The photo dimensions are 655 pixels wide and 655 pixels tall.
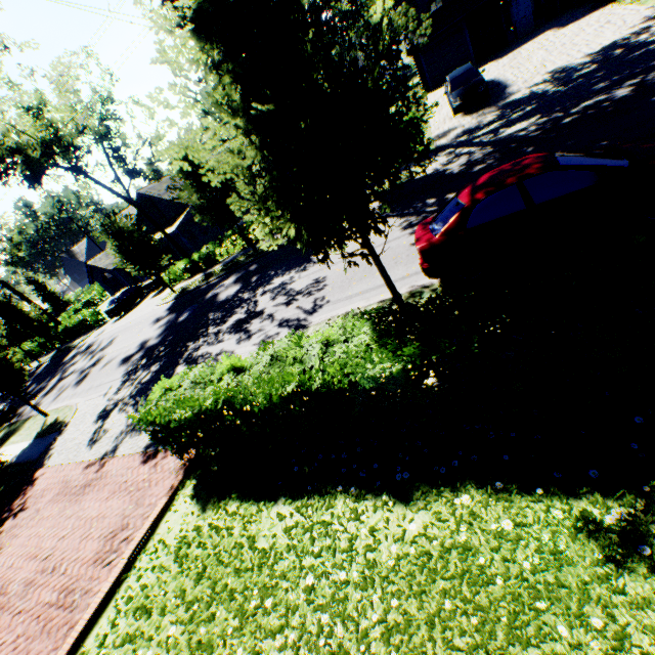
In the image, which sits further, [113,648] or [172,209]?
[172,209]

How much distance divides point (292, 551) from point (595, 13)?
2851 centimetres

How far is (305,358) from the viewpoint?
4996 mm

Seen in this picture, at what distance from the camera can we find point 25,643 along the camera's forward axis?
5395 mm

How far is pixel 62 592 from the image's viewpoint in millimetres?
5973

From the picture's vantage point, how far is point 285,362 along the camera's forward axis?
18.4 feet

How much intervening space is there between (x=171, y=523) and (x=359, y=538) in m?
4.15

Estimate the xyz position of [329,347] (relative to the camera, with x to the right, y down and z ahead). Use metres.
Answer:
(0.02, 0.31, 5.04)

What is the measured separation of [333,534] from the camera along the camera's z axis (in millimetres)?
4195

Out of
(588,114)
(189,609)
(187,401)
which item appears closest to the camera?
(189,609)

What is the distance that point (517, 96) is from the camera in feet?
52.1

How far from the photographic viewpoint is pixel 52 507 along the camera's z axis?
8.98 metres

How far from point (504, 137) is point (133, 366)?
1887cm

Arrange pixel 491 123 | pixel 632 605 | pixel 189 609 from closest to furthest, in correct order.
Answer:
pixel 632 605 → pixel 189 609 → pixel 491 123

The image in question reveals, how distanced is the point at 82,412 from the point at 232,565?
13.4 meters

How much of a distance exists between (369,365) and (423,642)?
107 inches

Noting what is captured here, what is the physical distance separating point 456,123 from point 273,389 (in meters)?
19.2

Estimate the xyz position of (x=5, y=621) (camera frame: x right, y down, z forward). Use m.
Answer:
(-5.96, 5.45, 6.07)

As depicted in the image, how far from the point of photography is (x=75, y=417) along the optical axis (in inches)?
564

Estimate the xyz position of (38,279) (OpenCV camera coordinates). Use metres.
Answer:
(-51.67, -8.51, 58.53)

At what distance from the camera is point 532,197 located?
5.88 metres

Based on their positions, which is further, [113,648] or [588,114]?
[588,114]

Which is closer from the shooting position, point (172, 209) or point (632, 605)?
point (632, 605)
